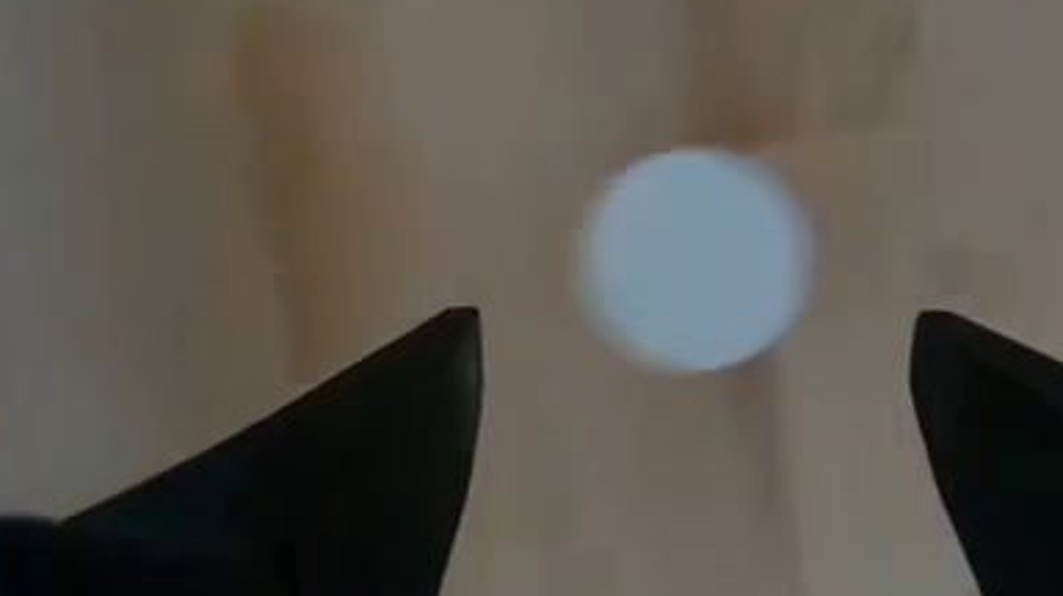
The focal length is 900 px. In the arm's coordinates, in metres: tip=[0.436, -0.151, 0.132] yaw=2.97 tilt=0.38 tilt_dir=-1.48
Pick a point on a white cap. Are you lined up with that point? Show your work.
White cap: at (694, 260)
Spot straight below the gripper: (721, 307)
Error right in the image ≈ -0.005 m
Error up in the image ≈ 0.009 m
Image right, in the arm's axes = (cos(yaw), sin(yaw)) = (cos(2.97), sin(2.97)) = (-0.985, 0.171)
Image up, in the arm's axes = (-sin(yaw), cos(yaw)) = (-0.171, -0.985)
Move = error right × image right + error up × image up = -0.005 × (-0.985, 0.171) + 0.009 × (-0.171, -0.985) = (0.003, -0.010) m
Goal = tip + move = (0.436, -0.151) + (0.003, -0.010) = (0.439, -0.161) m
Distance to move = √(0.003² + (-0.010)²) = 0.010 m
Lined up (within 0.02 m)? 0.010 < 0.02, so yes
